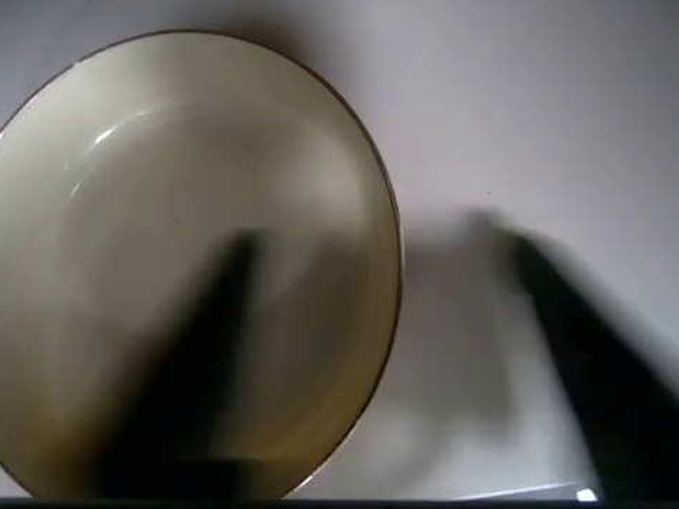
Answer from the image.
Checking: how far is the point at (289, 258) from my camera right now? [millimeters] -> 159 millimeters.
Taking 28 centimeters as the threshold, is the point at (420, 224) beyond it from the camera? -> No.
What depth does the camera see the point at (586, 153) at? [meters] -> 0.143 meters.
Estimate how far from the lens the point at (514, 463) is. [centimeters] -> 13.9 centimeters.
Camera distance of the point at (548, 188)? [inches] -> 5.7 inches.
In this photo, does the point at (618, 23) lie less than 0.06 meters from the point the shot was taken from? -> No.
